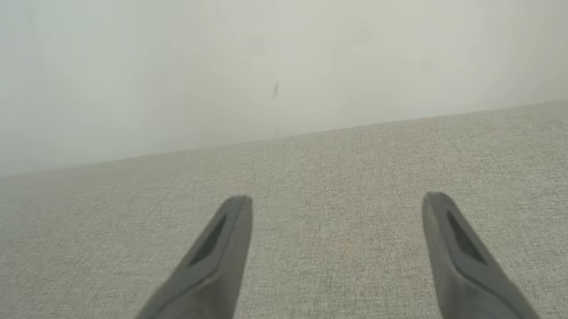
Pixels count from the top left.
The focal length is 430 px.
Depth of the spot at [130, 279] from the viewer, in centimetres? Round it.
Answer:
About 25cm.
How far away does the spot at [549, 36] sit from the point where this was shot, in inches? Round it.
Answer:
About 18in.
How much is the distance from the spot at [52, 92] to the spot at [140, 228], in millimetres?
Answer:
About 388mm.
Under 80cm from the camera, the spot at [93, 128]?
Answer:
Yep.
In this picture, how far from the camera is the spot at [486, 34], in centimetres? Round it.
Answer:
About 47cm.
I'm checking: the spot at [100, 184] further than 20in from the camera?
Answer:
Nope.
